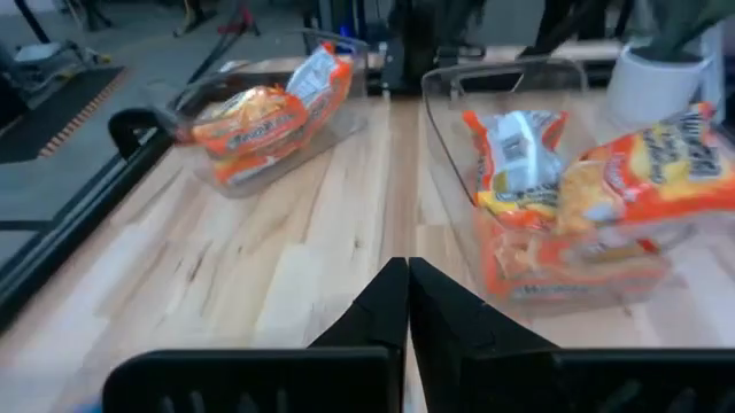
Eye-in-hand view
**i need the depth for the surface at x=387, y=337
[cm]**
6.1

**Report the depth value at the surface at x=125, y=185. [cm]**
47.2

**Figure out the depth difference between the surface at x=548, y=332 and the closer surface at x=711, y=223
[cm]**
7.3

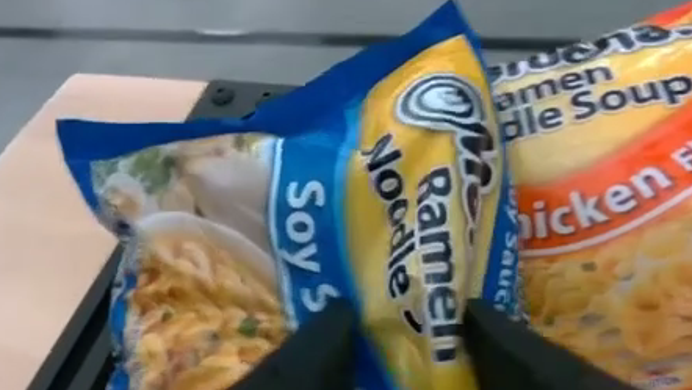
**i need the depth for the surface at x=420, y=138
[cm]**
10.4

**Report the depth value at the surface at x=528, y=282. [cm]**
11.5

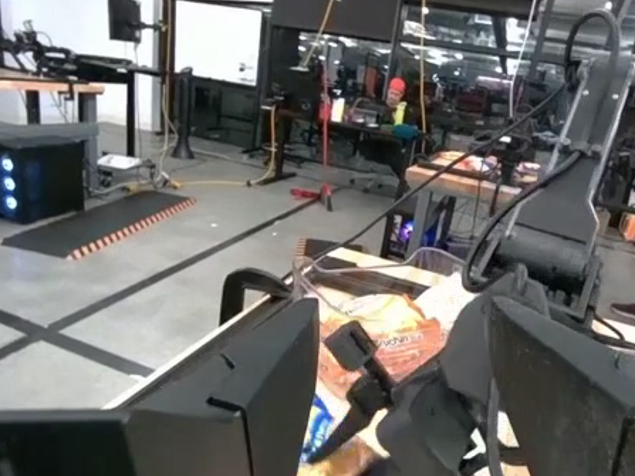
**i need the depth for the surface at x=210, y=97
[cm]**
552.9

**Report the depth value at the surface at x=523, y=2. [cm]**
418.6

